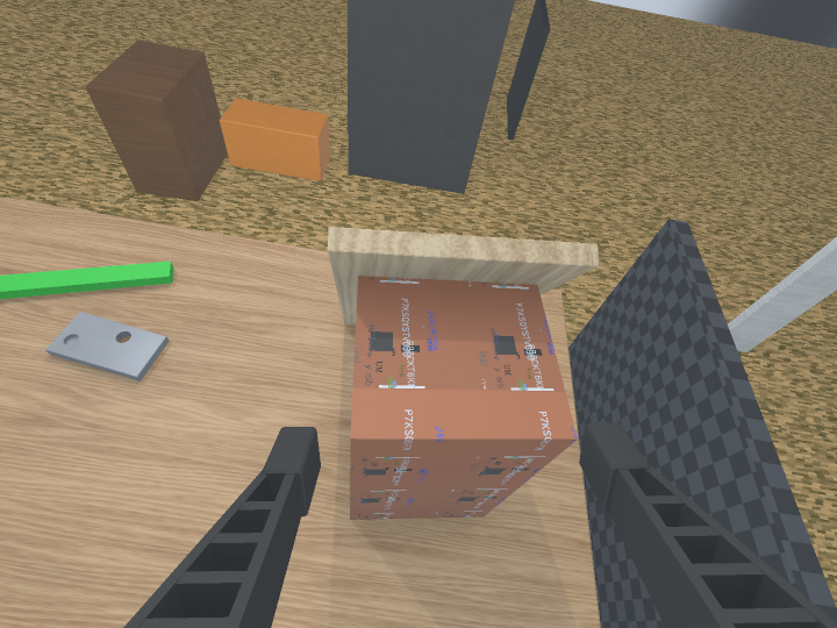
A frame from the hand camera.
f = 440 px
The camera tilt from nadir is 36 degrees.
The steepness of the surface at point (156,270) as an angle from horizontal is 0 degrees.
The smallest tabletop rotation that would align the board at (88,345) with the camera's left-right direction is 14 degrees.
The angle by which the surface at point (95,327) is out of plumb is 90 degrees.
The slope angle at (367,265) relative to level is 64 degrees.
